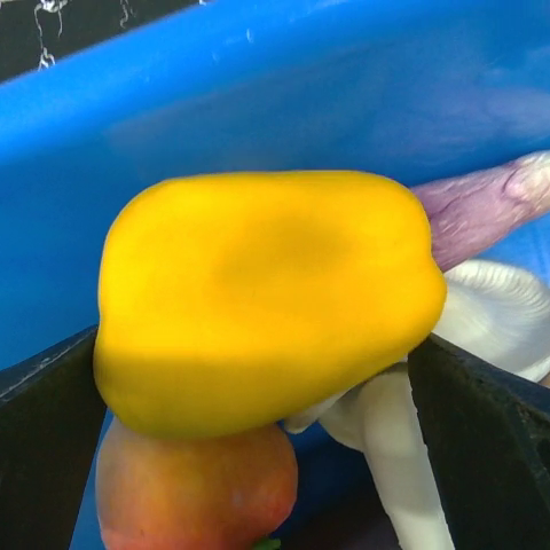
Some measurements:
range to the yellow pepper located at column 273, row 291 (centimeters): 11.1
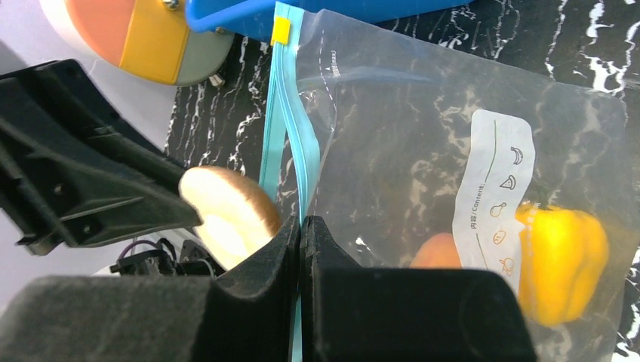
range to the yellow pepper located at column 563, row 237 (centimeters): 22.0
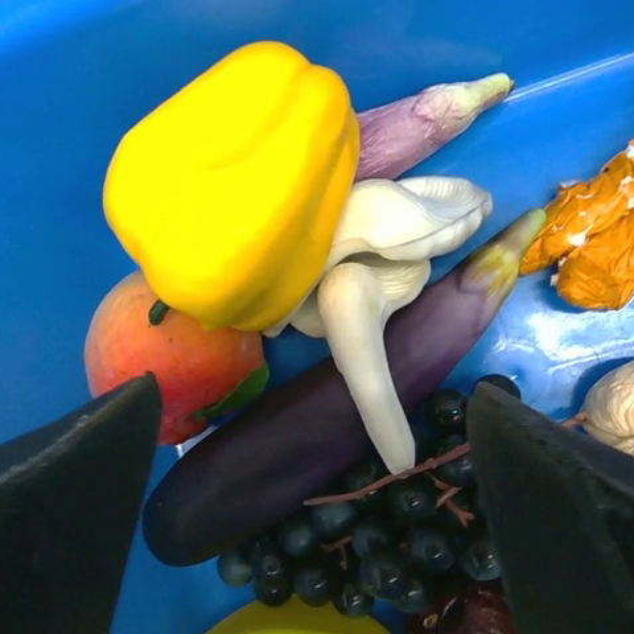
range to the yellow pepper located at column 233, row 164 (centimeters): 17.1
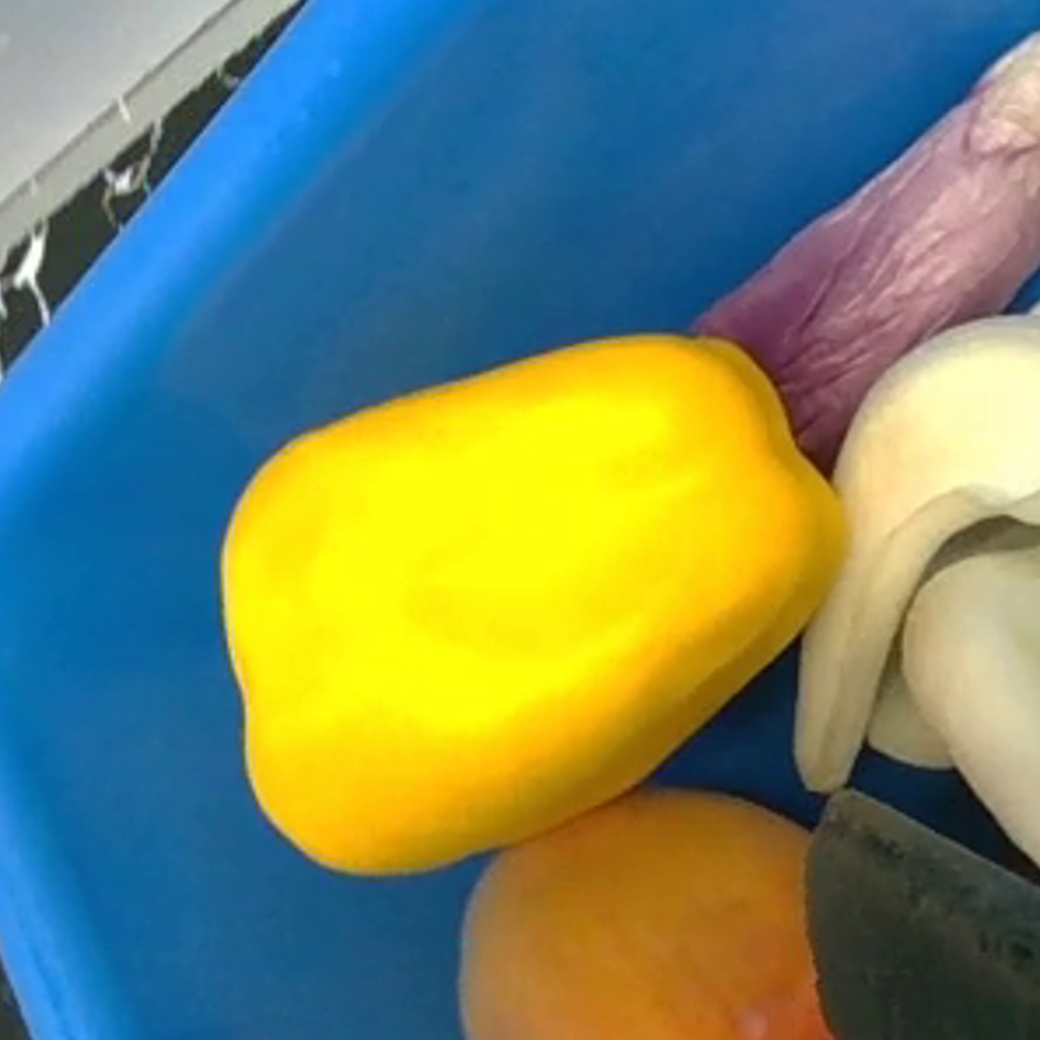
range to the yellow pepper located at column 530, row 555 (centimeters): 20.3
